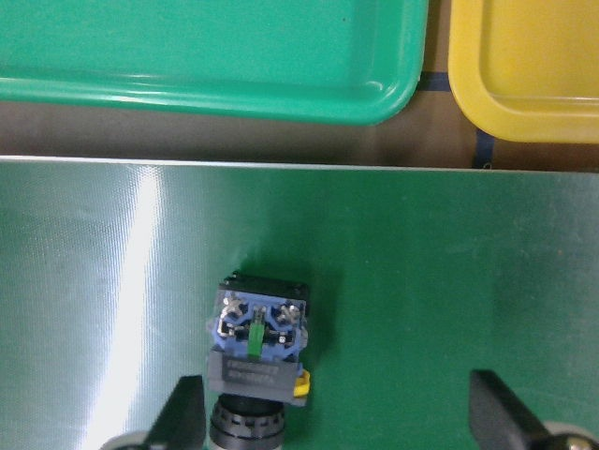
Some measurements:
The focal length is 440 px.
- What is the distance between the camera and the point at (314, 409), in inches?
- Approximately 7.2 in.
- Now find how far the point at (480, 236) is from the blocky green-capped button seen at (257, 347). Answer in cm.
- Approximately 9.6 cm.
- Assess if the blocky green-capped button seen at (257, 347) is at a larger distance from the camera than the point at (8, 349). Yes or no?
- No.
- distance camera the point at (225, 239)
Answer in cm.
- Approximately 17.6 cm.
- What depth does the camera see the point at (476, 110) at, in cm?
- Approximately 20.3 cm.
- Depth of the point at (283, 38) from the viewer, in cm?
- Approximately 23.0 cm.
